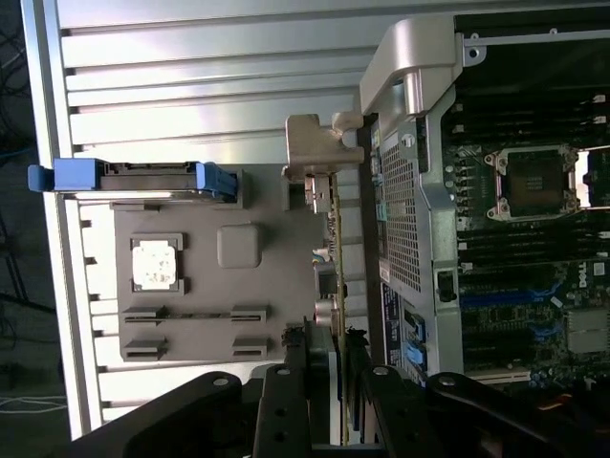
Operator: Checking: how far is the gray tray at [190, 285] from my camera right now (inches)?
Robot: 15.7 inches.
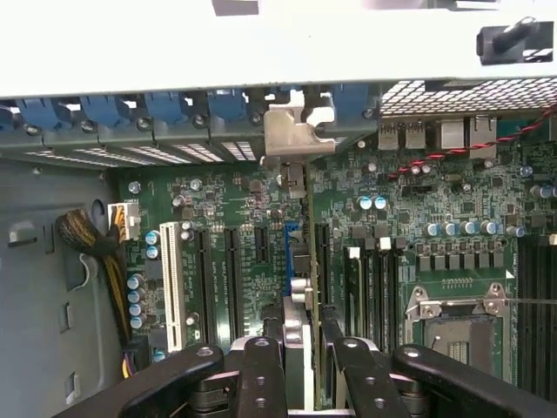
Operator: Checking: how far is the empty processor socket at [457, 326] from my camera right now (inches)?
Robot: 9.5 inches.
